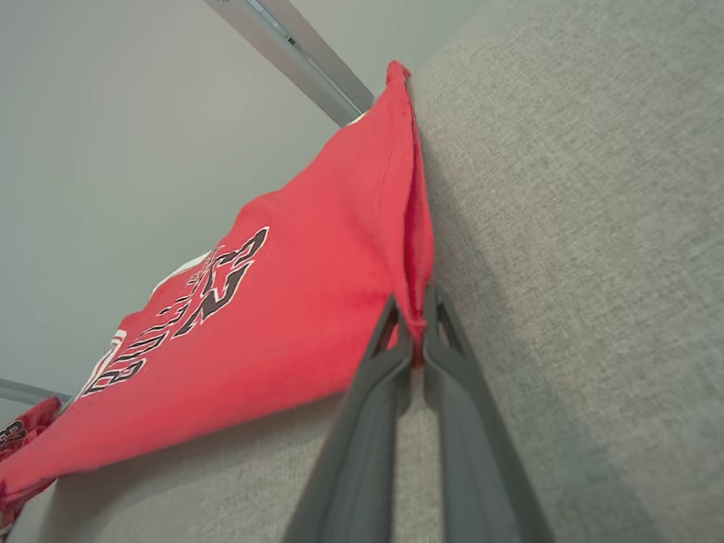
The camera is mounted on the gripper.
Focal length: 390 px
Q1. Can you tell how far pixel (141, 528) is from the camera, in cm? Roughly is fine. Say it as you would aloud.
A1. twenty-one centimetres

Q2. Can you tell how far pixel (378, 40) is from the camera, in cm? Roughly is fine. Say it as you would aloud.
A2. fifty-two centimetres

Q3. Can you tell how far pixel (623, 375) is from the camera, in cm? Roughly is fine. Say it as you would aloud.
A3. nine centimetres

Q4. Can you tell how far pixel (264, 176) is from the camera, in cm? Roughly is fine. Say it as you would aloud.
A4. sixty-two centimetres

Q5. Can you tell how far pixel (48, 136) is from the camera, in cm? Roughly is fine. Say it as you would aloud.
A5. fifty-three centimetres

